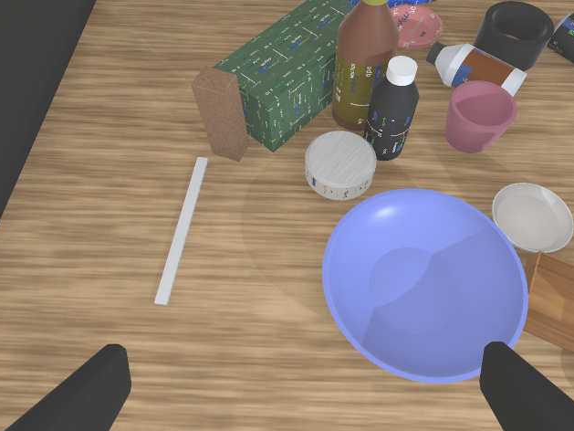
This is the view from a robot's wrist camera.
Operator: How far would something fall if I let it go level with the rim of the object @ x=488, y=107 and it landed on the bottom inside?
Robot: About 2.2 in
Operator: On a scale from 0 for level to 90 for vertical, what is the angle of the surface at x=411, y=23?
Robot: About 1 degree
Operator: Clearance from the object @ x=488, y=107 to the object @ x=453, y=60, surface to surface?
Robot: About 0.3 in
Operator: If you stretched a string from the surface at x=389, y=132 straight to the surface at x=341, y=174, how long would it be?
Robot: About 2.9 in
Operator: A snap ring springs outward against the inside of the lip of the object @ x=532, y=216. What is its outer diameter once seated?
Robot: About 3.5 in
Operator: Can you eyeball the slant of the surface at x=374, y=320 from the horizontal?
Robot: About 28 degrees
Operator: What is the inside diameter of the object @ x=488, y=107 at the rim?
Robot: About 2.7 in
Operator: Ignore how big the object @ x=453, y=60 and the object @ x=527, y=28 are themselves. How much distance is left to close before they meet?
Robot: About 1.3 in
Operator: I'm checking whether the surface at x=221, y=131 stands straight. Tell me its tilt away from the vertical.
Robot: About 0 degrees
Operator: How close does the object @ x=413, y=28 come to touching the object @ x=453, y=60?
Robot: About 0.8 in
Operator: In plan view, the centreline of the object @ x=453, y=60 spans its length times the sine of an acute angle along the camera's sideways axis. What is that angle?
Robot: About 44 degrees
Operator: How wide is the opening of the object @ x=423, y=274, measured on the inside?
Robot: About 7.5 in
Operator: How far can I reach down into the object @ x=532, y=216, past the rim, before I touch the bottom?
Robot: About 0.4 in
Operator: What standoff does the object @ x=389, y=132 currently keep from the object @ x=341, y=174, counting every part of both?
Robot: About 0.2 in
